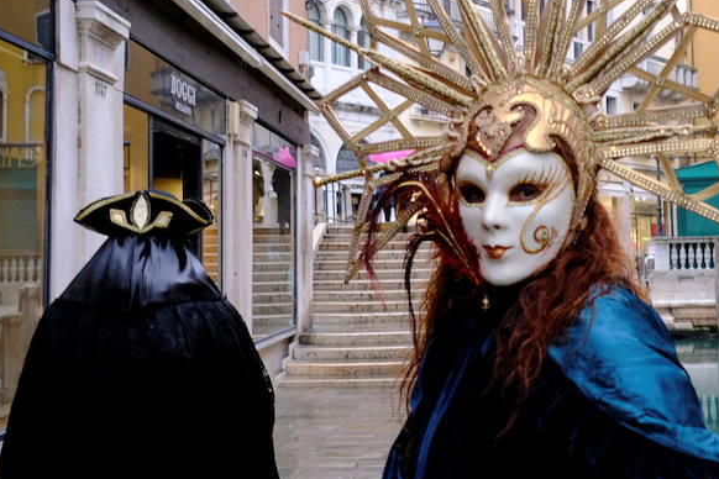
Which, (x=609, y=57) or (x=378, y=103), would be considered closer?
(x=609, y=57)

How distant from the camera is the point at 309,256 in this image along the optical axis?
628 inches

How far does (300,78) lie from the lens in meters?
15.4

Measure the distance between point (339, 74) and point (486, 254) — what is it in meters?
24.8

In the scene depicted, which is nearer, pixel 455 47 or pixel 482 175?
pixel 482 175

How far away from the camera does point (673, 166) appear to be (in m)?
3.32

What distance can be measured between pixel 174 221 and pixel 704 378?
48.8 feet

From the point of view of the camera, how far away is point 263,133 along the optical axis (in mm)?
13765

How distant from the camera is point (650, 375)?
2112 millimetres

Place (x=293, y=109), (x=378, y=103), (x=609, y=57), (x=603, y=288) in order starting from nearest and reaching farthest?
(x=603, y=288)
(x=609, y=57)
(x=378, y=103)
(x=293, y=109)

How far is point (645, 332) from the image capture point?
2243 millimetres

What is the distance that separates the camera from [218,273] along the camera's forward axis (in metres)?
11.7

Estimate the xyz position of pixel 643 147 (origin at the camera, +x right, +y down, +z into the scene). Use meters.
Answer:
(0.81, -0.26, 2.98)

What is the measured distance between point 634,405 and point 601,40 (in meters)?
1.26

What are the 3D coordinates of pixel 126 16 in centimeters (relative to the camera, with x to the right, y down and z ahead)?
(-173, -168, 822)

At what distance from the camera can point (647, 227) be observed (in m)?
33.7

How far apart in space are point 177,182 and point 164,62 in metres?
1.49

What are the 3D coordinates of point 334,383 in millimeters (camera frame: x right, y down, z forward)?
(-275, 1717, 13290)

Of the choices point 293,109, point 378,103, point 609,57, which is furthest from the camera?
point 293,109

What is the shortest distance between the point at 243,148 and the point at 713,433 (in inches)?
408

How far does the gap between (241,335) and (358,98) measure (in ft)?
86.9

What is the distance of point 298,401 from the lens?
12.0 metres

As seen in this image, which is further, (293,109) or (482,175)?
(293,109)
